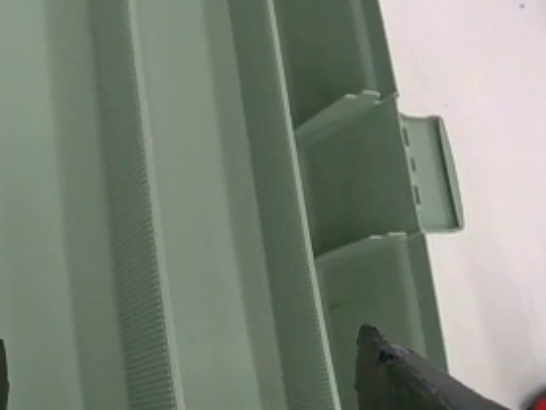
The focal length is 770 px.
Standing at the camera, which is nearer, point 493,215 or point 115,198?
point 115,198

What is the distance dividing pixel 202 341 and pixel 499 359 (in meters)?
0.386

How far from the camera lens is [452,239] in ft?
2.340

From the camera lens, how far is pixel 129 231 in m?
0.309

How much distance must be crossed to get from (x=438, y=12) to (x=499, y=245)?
0.239 meters

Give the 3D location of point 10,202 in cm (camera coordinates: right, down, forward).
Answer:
(-10.6, -0.1, 30.2)

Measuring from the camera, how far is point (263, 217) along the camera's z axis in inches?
17.14

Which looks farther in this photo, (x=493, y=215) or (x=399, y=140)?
(x=493, y=215)

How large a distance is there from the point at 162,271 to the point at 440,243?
45.5cm

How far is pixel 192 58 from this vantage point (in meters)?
0.453

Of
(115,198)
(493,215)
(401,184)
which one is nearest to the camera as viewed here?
(115,198)

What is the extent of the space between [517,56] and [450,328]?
0.328 m

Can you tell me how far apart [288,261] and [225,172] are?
65 millimetres

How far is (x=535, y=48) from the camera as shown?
872 millimetres

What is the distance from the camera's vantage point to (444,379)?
11.8 cm

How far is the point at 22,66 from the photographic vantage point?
1.061 feet

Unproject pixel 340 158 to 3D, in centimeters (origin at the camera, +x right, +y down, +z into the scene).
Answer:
(4.9, -3.4, 59.5)

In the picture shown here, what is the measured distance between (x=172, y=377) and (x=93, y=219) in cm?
8.1

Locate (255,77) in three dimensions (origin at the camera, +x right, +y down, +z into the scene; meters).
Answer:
(-0.011, -0.073, 0.451)

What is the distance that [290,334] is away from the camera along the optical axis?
1.359 feet

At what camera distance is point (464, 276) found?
0.706 meters

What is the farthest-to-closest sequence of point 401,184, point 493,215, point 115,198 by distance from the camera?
1. point 493,215
2. point 401,184
3. point 115,198
